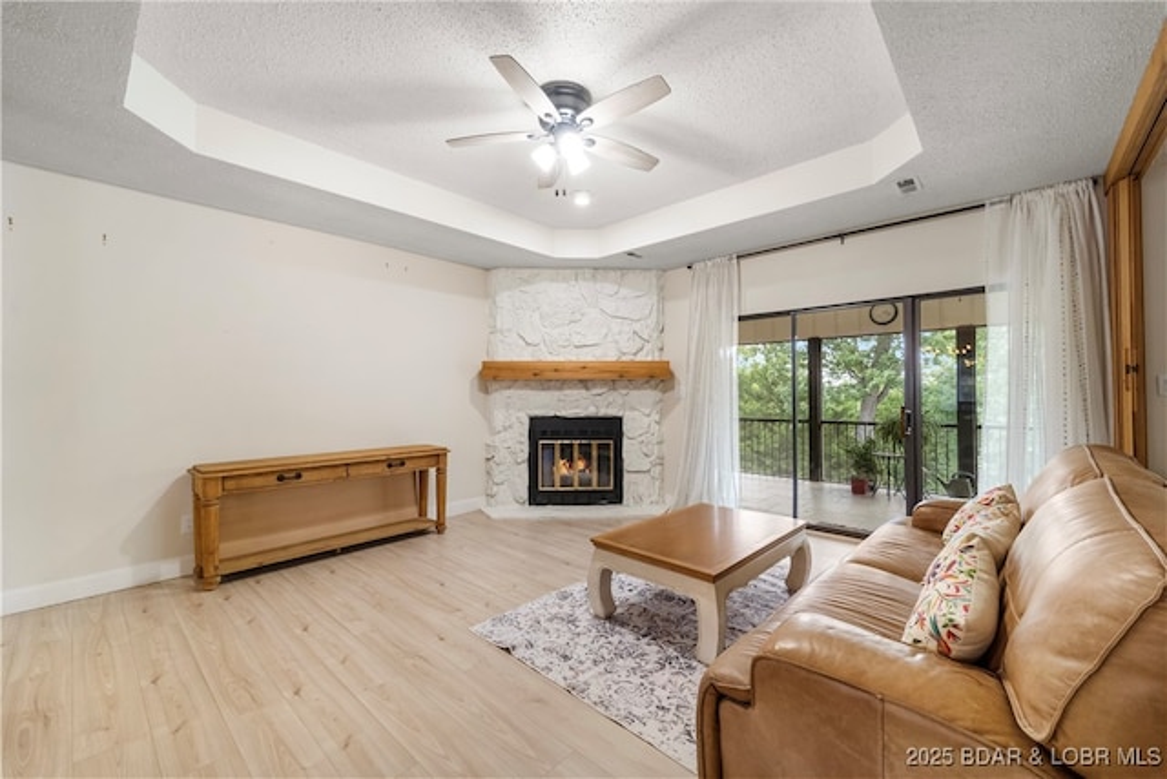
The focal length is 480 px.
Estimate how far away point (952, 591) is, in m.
1.180
